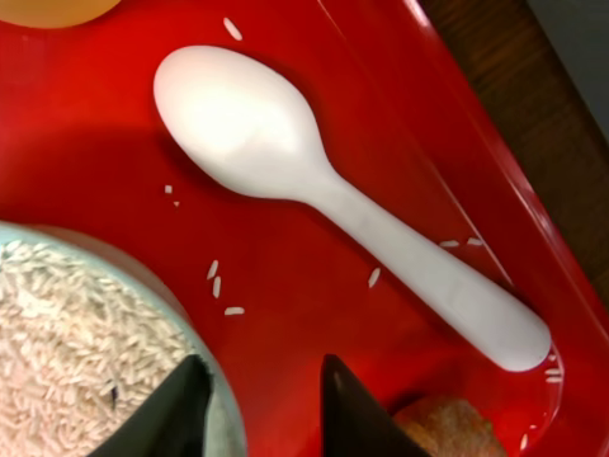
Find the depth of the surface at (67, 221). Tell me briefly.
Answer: Around 11.3 cm.
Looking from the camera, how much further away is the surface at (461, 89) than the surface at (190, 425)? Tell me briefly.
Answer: Close to 4.2 cm.
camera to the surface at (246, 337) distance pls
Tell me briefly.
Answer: Maybe 13.3 cm.
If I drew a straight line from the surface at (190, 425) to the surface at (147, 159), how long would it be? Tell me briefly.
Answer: Around 7.3 cm.
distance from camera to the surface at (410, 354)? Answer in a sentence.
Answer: That's 14.8 cm.
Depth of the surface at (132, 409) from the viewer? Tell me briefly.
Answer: About 11.7 cm.
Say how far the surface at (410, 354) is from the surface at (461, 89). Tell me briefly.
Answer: Roughly 8.8 cm in a straight line.
